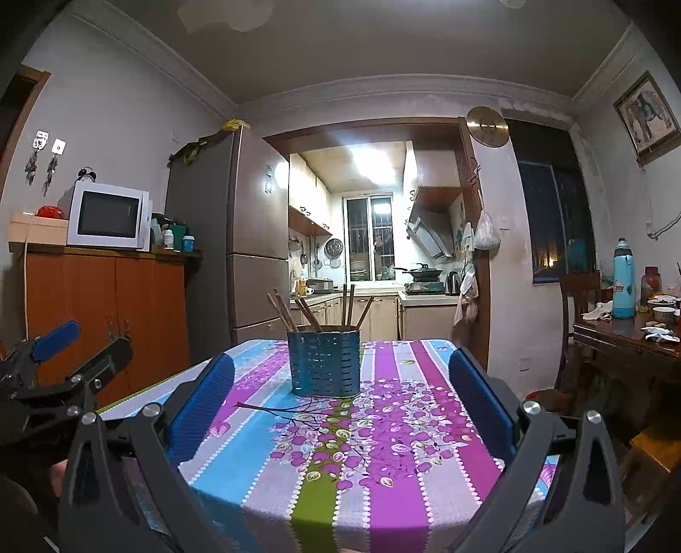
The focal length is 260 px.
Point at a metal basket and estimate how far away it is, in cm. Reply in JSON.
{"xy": [324, 360], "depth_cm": 49.4}
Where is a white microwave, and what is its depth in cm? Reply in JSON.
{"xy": [124, 208], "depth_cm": 71.6}
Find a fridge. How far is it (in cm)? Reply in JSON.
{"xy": [230, 198], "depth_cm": 113.4}
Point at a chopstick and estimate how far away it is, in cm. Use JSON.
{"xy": [303, 308], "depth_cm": 47.4}
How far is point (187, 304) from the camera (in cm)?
120.7
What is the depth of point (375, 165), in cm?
294.8
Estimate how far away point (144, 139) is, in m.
1.042
